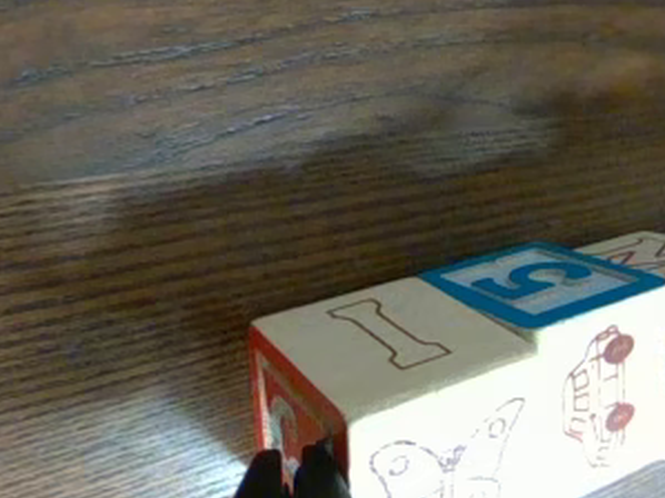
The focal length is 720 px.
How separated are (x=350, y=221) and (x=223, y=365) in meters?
0.030

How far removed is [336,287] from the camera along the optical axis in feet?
0.385

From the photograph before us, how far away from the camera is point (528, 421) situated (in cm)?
10.1

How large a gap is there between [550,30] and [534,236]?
1.51 inches

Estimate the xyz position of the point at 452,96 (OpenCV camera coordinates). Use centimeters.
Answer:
(1.9, -2.5, 11.9)

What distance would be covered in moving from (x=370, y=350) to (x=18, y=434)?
49mm

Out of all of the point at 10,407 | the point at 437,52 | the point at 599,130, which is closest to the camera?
the point at 10,407

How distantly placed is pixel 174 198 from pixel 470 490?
0.056 m

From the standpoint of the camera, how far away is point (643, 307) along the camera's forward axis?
10.9cm

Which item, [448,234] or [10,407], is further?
[448,234]

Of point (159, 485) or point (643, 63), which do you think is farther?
point (643, 63)

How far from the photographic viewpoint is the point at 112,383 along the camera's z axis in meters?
0.100

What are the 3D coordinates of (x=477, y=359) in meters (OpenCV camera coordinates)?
(0.019, 0.015, 0.097)

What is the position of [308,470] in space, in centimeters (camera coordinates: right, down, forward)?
(-0.3, 2.6, 8.4)

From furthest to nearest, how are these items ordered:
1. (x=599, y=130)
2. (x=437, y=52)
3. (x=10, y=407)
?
(x=599, y=130) > (x=437, y=52) > (x=10, y=407)

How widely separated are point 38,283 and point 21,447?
0.077 feet

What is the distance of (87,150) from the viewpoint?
89mm

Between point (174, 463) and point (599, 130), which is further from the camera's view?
point (599, 130)

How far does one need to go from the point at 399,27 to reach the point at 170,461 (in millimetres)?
75

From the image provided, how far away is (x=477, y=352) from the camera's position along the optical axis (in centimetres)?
9.8

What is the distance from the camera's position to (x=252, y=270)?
10.8 centimetres

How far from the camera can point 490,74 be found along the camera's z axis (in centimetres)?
12.2

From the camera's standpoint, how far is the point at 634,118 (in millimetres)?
146
